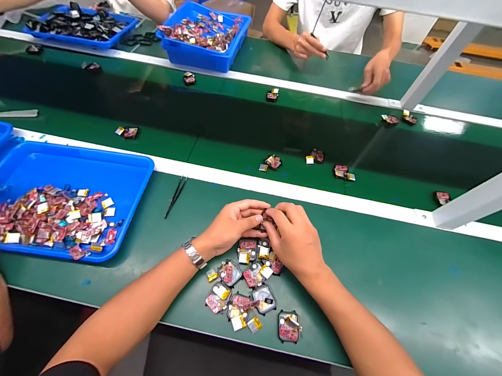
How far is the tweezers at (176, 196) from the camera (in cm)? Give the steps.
Opposite edges: (184, 176), (165, 219)
True size parallel to the image plane ≈ 10.8 cm
Size in pixels = √((184 − 165)² + (219 − 176)²) = 47 px
Focal length ≈ 220 px
Distance = focal length × true size / size in pixels = 220 × 10.8 / 47 = 50.6 cm
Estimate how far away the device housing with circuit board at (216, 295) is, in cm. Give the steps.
Opposite edges: (227, 286), (212, 312)
True size parallel to the image plane ≈ 5.4 cm
Size in pixels = √((227 − 212)² + (312 − 286)²) = 30 px
Distance = focal length × true size / size in pixels = 220 × 5.4 / 30 = 39.6 cm
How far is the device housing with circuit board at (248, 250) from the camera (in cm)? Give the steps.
Opposite edges: (246, 238), (246, 264)
True size parallel to the image plane ≈ 5.2 cm
Size in pixels = 264 − 238 = 26 px
Distance = focal length × true size / size in pixels = 220 × 5.2 / 26 = 44.0 cm
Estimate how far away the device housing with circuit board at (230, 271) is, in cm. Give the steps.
Opposite edges: (222, 262), (239, 278)
True size parallel to the image plane ≈ 4.8 cm
Size in pixels = √((239 − 222)² + (278 − 262)²) = 23 px
Distance = focal length × true size / size in pixels = 220 × 4.8 / 23 = 45.9 cm
